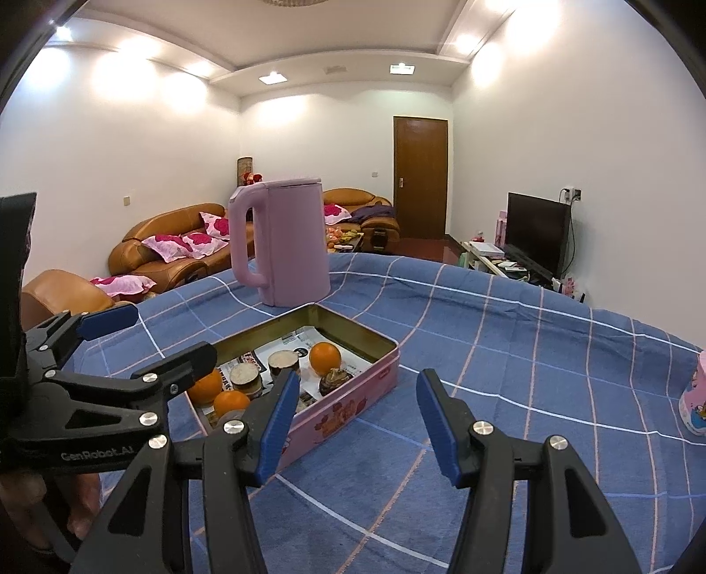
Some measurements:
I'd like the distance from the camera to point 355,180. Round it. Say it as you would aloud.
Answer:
four hundred centimetres
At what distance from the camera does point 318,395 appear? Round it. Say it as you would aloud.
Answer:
twenty-seven centimetres
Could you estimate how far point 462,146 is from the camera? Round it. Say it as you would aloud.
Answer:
three hundred nineteen centimetres
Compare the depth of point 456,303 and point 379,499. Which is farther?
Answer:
point 456,303
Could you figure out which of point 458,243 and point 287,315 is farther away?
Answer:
point 458,243
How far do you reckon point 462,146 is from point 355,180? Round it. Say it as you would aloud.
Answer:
one hundred seventy-five centimetres
